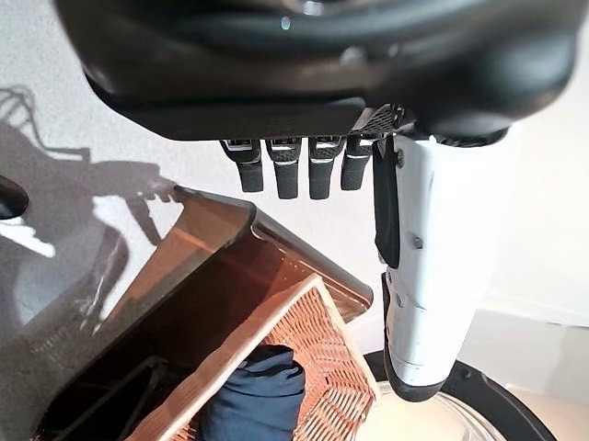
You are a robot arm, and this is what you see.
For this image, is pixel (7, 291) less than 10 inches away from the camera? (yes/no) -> no
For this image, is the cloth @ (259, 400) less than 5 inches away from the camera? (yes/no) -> no
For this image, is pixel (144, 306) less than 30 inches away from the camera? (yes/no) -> yes
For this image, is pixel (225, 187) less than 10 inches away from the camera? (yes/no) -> no
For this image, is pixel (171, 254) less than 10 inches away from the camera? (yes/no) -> no
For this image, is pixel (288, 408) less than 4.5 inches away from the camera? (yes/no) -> no
